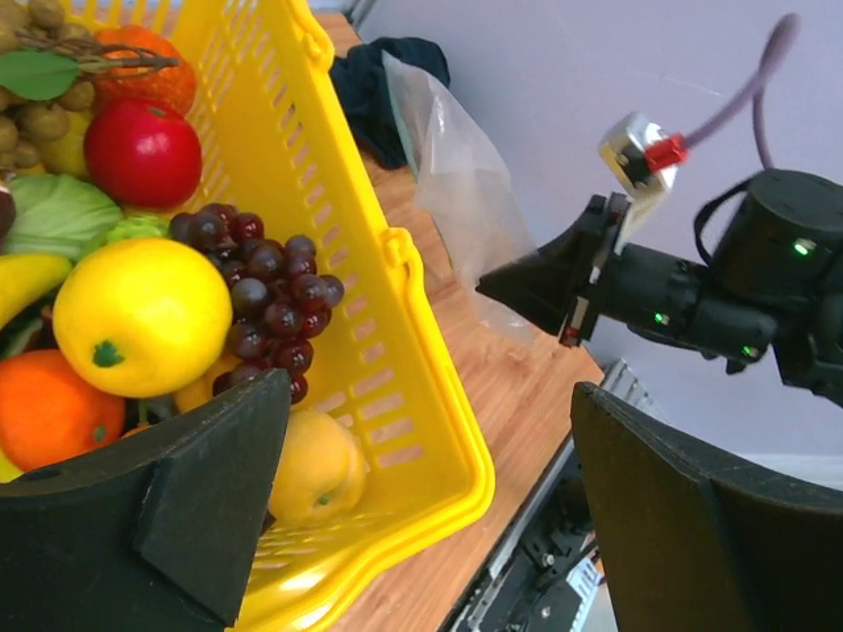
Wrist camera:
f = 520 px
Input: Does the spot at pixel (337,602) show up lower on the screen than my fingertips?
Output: yes
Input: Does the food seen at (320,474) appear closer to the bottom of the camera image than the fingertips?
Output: yes
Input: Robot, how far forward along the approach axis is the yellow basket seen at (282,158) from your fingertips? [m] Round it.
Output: about 0.23 m
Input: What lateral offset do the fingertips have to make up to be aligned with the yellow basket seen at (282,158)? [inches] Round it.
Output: 4 in left
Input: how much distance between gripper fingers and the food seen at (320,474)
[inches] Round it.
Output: about 6 in
